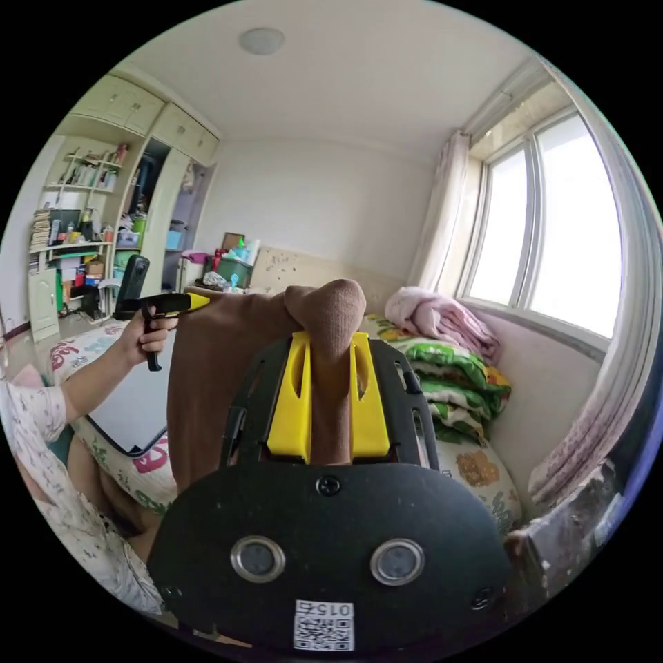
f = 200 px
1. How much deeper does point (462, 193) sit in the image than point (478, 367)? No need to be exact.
0.8 meters.
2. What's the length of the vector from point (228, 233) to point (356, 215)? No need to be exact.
2.1 meters.
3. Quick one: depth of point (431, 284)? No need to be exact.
1.9 meters.
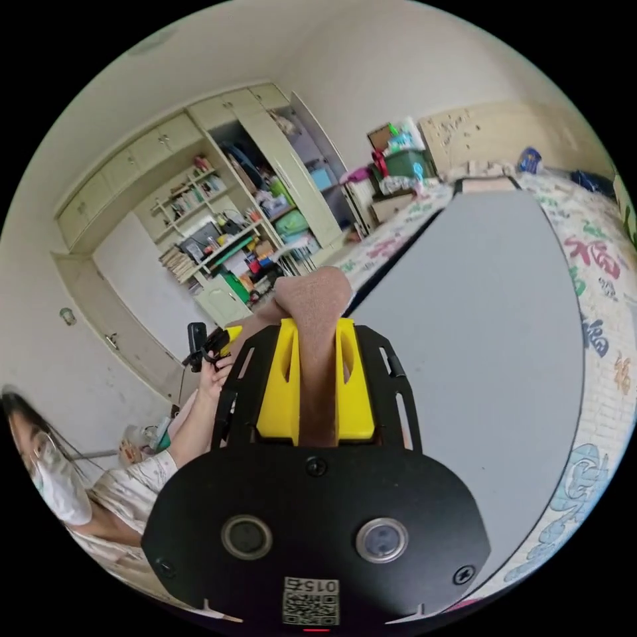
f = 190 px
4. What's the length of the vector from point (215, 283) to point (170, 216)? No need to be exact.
1.4 meters.
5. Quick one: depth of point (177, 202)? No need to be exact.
2.0 meters.
